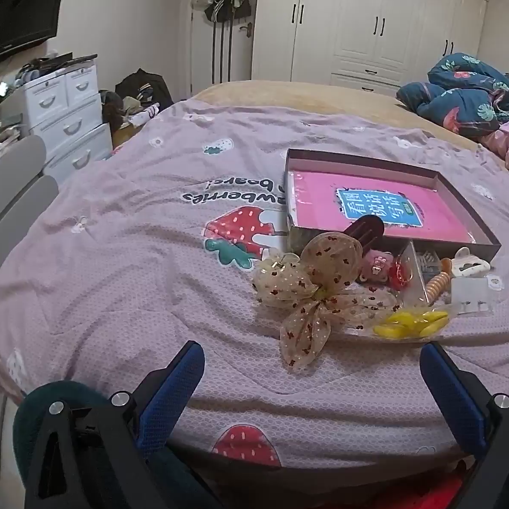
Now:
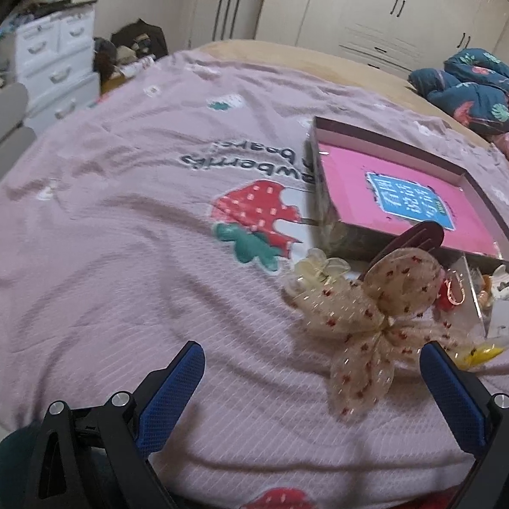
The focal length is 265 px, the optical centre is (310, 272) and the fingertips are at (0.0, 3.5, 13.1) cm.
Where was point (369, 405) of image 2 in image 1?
[312, 358]
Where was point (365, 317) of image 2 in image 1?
[300, 286]
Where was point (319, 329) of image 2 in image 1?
[268, 299]
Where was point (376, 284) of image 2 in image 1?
[309, 263]
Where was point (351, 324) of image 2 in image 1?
[290, 293]
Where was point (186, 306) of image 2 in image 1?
[183, 295]
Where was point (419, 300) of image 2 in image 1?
[345, 272]
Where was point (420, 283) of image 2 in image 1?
[341, 257]
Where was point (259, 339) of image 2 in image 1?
[231, 311]
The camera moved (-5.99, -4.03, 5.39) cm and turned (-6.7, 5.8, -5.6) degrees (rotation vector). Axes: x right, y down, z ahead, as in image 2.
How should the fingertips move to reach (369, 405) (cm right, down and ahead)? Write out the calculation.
Same point in image 1: (312, 358)
Lens distortion: too large to triangulate
Estimated depth ≈ 14.7 cm
Right of the camera ≈ 3.7 cm
Down from the camera ≈ 8.3 cm
From the fingertips = (right, down, depth) - fingertips = (3.7, 8.3, 14.7) - (0.0, 3.5, 13.1) = (3.7, 4.8, 1.6) cm
Between the fingers? no
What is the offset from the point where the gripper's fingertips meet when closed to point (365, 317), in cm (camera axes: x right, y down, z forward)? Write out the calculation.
Same point in image 1: (300, 286)
Lens distortion: small
Without the rotation = (300, 286) rotated by (6.7, -5.8, 5.6) degrees = (273, 253)
Shift in x = 273 - 365 = -92 px
Pixels from centre = 273 - 310 = -37 px
Depth = (focal length · move right - pixels from centre · move ahead) / shift = (265 · (-5.99) - (-37) · 5.39) / (-92) = (-1587.35 - (-199.43)) / (-92) = -1387.92 / (-92) = 15.1 cm
Right of the camera ≈ 3.3 cm
Down from the camera ≈ 2.6 cm
From the fingertips = (right, down, depth) - fingertips = (3.3, 2.6, 15.1) - (0.0, 3.5, 13.1) = (3.3, -0.9, 2.0) cm
Between the fingers? no
